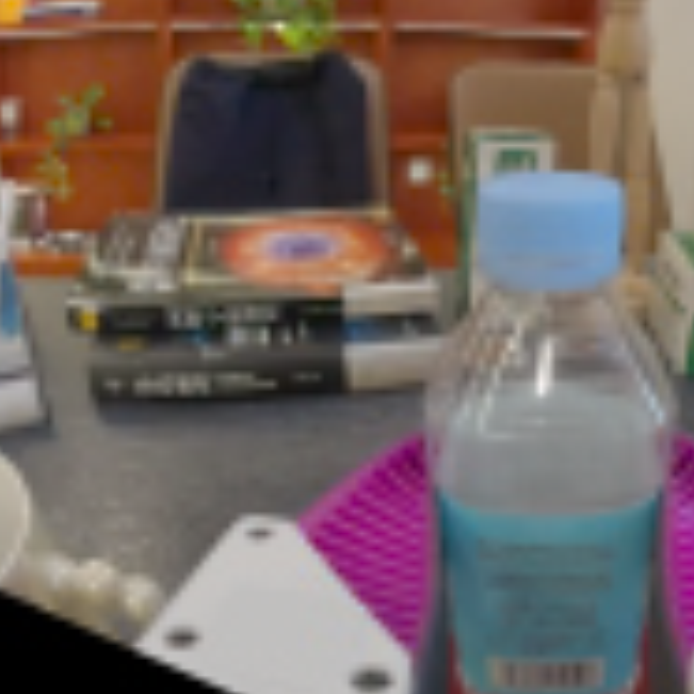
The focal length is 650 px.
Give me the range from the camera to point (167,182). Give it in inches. 38.9
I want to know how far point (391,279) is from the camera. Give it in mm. 405
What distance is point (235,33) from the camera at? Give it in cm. 217.9
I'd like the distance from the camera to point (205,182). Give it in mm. 981
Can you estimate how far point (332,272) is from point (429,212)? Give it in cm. 215.6
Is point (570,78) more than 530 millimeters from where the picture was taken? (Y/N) Y.
